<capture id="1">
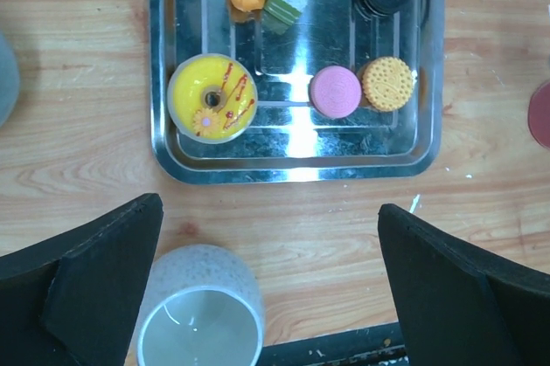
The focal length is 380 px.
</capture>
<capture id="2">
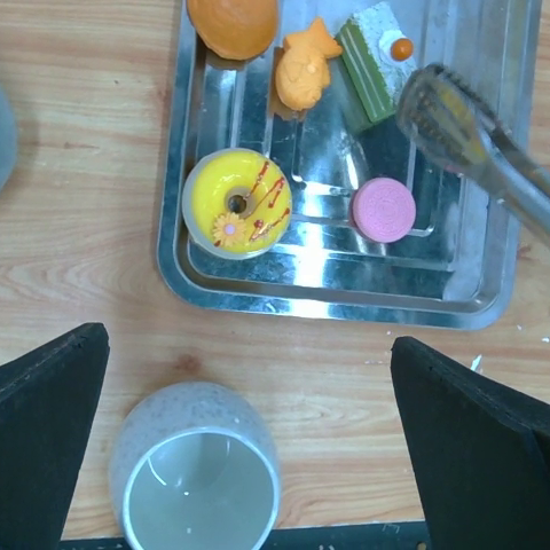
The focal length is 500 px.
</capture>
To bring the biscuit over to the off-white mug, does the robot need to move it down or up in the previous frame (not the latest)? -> down
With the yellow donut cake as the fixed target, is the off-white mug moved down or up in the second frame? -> up
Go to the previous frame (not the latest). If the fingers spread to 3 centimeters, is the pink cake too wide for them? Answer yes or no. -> yes
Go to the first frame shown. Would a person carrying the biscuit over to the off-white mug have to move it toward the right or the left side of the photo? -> left
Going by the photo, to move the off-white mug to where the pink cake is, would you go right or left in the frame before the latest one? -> right
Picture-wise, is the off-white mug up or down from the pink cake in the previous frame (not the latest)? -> down
